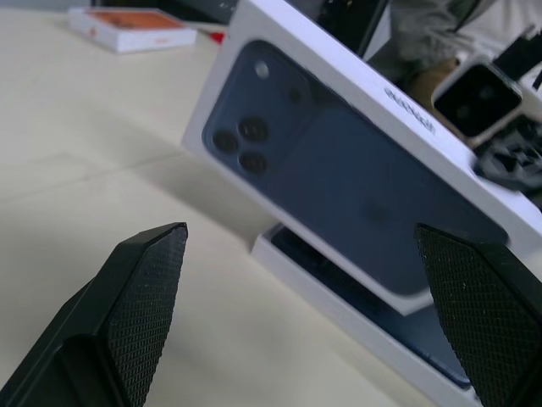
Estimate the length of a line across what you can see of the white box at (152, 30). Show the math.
Real span ≈ 21.4 cm
Endpoints: (74, 29), (196, 32)
Span in pixels = √((196 - 74)² + (32 - 29)²) = 122 px
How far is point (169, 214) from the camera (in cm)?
27.1
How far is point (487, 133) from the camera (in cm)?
22.6
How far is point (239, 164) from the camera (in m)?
0.208
